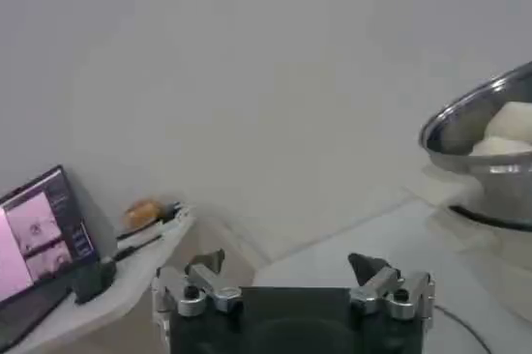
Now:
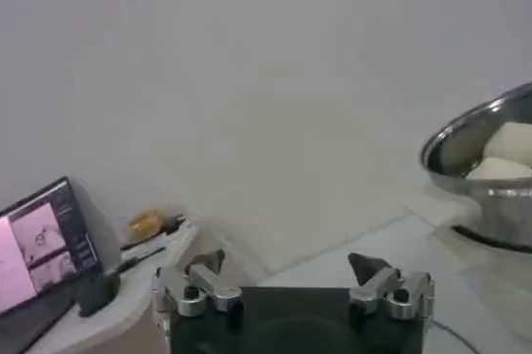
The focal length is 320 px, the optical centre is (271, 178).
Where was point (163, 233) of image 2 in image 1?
[160, 221]
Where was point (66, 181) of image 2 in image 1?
[60, 170]
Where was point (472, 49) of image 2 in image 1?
[473, 30]
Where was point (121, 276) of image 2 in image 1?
[117, 264]
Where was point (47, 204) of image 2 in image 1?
[42, 194]
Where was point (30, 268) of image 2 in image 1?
[26, 257]
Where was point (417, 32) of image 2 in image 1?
[416, 12]
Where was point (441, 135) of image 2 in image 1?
[441, 116]
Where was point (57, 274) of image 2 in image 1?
[53, 263]
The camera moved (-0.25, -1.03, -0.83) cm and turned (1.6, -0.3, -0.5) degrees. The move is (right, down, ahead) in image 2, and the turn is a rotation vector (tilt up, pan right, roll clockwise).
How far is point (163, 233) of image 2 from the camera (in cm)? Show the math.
Same point in image 1: (160, 221)
Lens distortion: small
With the camera's turn undone = (160, 221) rotated by (-1.6, 0.3, 0.5) degrees = (161, 229)
Shift in y = 229 - 233 = -4 px, too small to triangulate
Depth: about 71.4 cm
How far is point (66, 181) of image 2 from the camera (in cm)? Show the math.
Same point in image 1: (60, 170)
Lens distortion: small
With the camera's turn undone = (60, 170) rotated by (-1.6, 0.3, 0.5) degrees = (63, 177)
Shift in y = 177 - 181 = -4 px, too small to triangulate
Depth: about 75.3 cm
